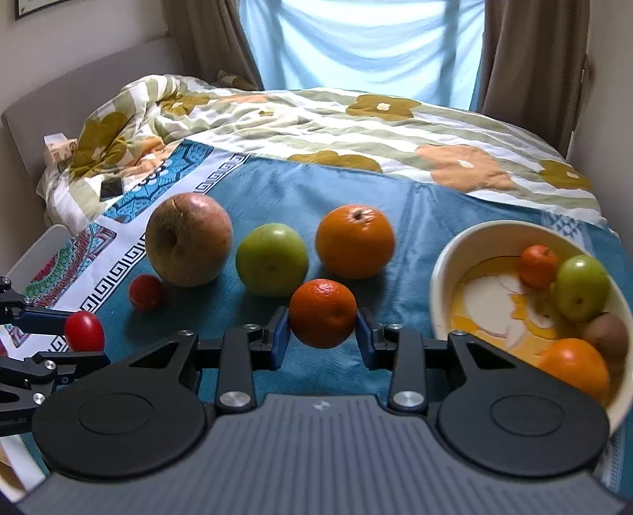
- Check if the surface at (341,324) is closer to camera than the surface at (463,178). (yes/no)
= Yes.
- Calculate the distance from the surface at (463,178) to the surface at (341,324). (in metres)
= 0.704
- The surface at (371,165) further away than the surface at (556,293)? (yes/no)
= Yes.
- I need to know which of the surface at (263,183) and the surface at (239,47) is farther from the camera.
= surface at (239,47)
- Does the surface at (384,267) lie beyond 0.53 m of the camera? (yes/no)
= No.
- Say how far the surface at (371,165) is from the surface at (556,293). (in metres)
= 0.602
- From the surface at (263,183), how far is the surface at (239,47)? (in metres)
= 1.516
